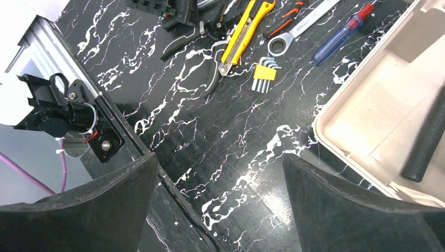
### fingers to the wrench seen at 294,31 how far
A rough figure will do.
0.29 m

### What's the lateral misalignment of the blue-and-red screwdriver seen at 341,34 relative to the jaws? A rough figure will do.
0.17 m to the right

### What side-to-side motion aligns the claw with the dark cylindrical handle seen at 427,142? A rough figure will do.
0.26 m to the right

### The blue-and-red screwdriver seen at 341,34: how far in front of the fingers, along the direction the hand points? A rough figure will do.
0.23 m

